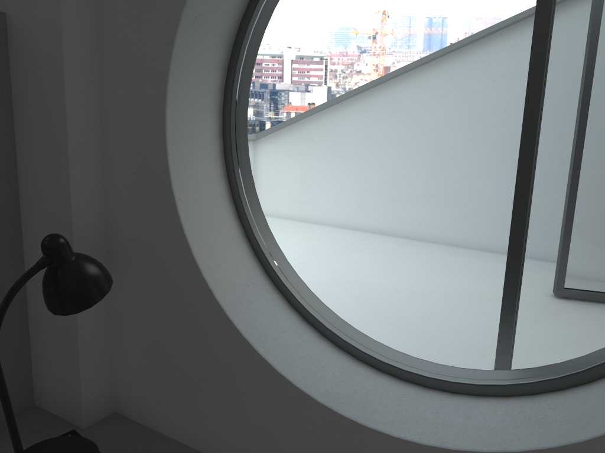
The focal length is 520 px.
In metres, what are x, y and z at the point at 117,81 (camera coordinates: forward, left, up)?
(1.62, 0.57, 0.40)

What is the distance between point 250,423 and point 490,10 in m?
33.2

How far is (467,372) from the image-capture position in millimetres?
17329

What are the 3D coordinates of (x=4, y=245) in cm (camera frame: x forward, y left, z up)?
(174, 99, -12)

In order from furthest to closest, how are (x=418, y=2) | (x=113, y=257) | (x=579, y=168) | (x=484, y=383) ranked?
(x=579, y=168) → (x=418, y=2) → (x=113, y=257) → (x=484, y=383)

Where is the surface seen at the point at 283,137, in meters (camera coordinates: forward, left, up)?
(21.96, 0.78, 3.09)

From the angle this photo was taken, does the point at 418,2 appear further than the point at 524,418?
Yes

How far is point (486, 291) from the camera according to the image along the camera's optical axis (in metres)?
19.3

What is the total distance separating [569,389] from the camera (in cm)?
132

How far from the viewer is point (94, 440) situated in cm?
173

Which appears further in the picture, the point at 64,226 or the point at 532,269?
the point at 532,269

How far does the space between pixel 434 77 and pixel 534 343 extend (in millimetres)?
20773

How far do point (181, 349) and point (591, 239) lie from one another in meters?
47.0

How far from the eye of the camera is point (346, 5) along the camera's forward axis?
30990mm

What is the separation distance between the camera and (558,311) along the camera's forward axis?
109 ft

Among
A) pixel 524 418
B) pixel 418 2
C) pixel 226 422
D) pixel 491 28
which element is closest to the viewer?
pixel 524 418

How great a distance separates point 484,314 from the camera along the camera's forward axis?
18.9 meters

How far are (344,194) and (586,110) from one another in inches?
804

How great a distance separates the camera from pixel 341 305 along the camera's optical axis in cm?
1975

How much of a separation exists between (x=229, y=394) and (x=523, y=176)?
1796 cm

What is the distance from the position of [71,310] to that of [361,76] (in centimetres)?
3206

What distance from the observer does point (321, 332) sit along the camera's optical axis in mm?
1687

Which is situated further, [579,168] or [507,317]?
[579,168]
